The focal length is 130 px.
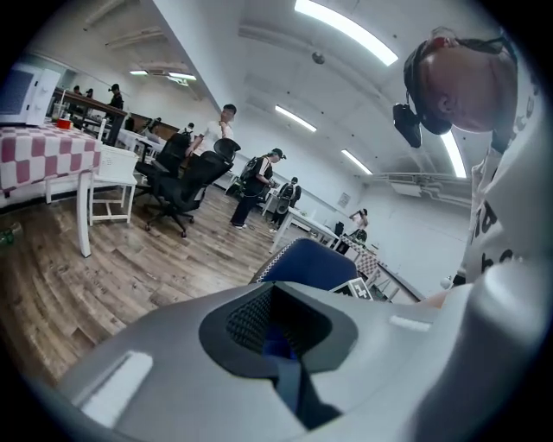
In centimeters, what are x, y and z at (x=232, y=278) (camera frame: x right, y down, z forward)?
(-38.5, 59.1, 118.3)

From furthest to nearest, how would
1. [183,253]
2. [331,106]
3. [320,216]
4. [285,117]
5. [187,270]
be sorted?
[320,216]
[285,117]
[331,106]
[183,253]
[187,270]

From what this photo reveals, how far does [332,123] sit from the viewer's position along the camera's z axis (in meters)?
3.090

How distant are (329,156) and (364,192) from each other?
2230 mm

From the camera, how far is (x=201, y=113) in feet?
11.754

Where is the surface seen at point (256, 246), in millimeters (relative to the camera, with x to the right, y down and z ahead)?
(-258, 454, 2061)

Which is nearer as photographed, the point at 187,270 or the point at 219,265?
the point at 187,270

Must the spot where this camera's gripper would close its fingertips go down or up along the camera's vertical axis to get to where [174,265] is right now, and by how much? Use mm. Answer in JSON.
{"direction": "down", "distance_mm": 349}

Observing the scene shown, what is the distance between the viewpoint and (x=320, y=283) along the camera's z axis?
36.9 cm

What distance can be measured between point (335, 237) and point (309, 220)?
1.647 ft

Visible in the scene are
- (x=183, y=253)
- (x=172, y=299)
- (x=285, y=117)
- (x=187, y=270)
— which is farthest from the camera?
(x=285, y=117)

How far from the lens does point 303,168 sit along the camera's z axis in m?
4.676

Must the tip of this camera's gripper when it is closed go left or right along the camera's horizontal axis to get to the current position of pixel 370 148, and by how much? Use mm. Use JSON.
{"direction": "right", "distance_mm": 2912}

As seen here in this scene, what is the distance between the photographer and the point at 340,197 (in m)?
5.058

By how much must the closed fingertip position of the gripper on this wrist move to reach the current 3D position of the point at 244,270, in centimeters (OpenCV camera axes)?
(-32.2, 53.3, 127.1)

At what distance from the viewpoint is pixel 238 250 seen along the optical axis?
169.0cm

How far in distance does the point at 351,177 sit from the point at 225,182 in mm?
5047

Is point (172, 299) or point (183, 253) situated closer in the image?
point (172, 299)

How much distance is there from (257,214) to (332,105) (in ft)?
11.961

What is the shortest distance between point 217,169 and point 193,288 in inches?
42.91

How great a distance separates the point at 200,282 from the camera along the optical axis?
3.053ft

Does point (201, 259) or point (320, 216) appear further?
point (320, 216)

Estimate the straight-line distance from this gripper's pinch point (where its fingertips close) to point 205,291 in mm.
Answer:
1079

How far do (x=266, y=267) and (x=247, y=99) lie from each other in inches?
207.86

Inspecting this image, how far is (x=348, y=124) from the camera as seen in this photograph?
2.782 meters

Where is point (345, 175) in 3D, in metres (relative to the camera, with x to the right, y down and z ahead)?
(3.002, -1.762, 4.819)

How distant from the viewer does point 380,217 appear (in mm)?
3770
